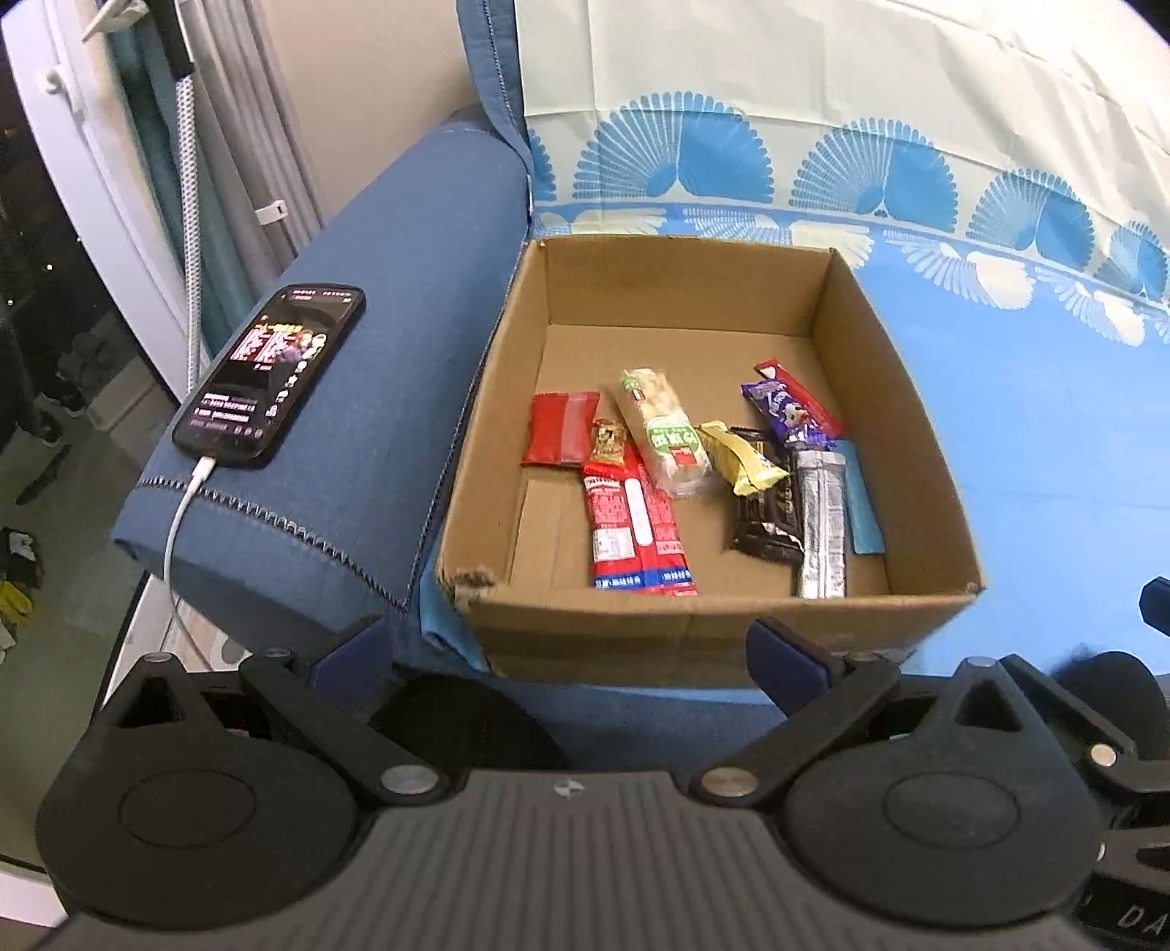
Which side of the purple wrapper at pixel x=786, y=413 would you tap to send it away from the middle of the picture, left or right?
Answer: left
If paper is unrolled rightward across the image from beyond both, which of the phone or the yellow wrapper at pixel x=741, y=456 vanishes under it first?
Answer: the phone
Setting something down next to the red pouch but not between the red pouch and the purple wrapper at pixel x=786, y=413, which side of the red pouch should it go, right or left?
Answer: left
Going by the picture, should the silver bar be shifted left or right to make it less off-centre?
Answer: left
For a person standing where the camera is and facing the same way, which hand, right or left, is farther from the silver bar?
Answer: left
